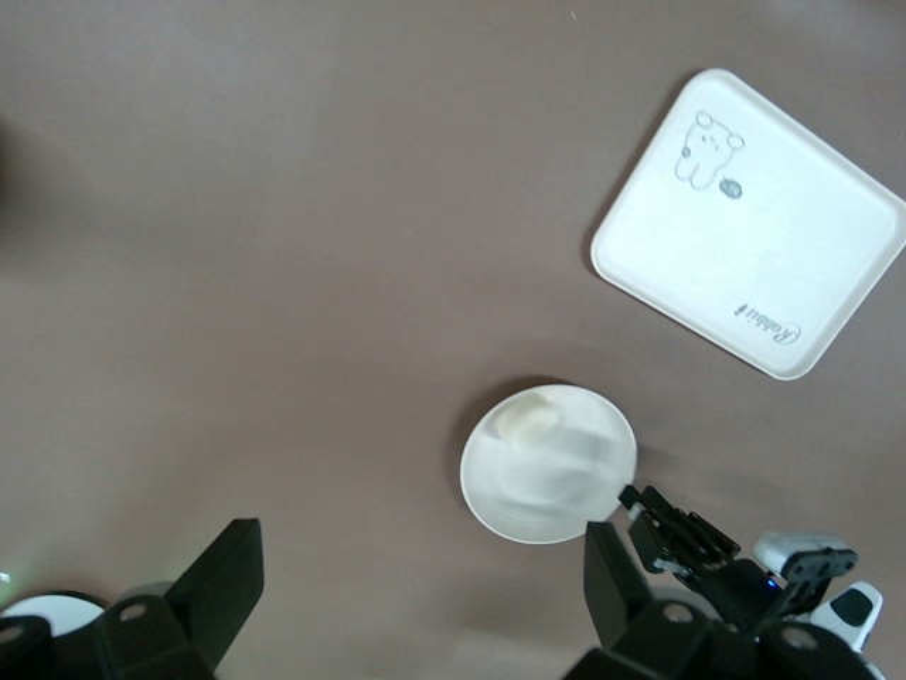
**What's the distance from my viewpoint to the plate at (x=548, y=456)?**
63 centimetres

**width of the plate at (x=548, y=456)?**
20 centimetres

